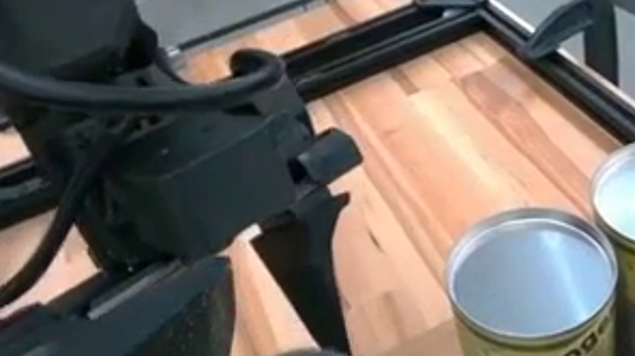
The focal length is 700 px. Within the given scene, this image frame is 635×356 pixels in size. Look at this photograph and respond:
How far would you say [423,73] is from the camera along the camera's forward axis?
2.170ft

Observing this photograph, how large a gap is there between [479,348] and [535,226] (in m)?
0.058

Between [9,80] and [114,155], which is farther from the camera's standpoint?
[114,155]

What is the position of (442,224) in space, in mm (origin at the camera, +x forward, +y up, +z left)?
(506, -34, -93)

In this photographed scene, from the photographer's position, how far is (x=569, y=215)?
0.287 metres

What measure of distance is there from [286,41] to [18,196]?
31.2 centimetres

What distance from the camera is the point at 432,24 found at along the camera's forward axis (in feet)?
2.284

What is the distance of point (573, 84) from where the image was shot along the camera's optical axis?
565mm

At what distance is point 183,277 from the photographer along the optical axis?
0.099 meters

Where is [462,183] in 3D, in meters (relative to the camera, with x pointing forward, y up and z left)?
(0.532, -0.004, -0.113)

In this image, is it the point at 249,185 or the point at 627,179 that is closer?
the point at 249,185

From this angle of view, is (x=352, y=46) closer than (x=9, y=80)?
No

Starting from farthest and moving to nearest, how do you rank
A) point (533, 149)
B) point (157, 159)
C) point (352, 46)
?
point (352, 46) > point (533, 149) > point (157, 159)

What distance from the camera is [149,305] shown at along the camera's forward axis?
0.294 feet

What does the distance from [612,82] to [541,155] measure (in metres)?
0.127

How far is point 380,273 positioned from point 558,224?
0.214 m

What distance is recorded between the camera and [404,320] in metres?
0.450

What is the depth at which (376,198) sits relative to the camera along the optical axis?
54.6cm

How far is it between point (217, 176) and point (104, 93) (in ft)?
0.148

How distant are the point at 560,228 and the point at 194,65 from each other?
0.584 meters

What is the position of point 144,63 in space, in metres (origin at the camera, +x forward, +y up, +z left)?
(0.263, 0.042, 0.062)

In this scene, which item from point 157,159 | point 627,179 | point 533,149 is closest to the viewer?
point 157,159

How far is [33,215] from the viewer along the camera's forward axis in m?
0.658
